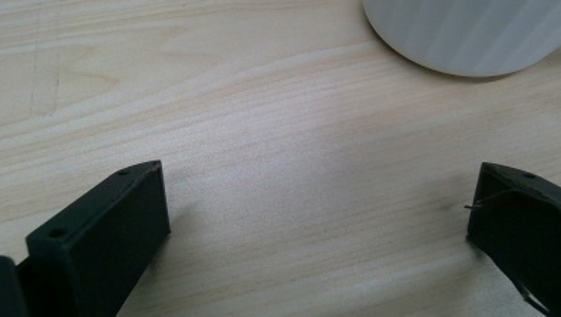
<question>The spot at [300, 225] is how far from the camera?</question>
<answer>3.9 in</answer>
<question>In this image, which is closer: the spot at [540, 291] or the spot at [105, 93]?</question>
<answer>The spot at [540, 291]</answer>
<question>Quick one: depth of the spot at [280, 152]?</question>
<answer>4.3 in</answer>
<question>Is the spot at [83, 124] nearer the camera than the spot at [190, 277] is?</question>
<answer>No</answer>
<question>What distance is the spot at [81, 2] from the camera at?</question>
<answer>5.9 in</answer>
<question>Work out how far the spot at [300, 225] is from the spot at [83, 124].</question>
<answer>3.5 in</answer>
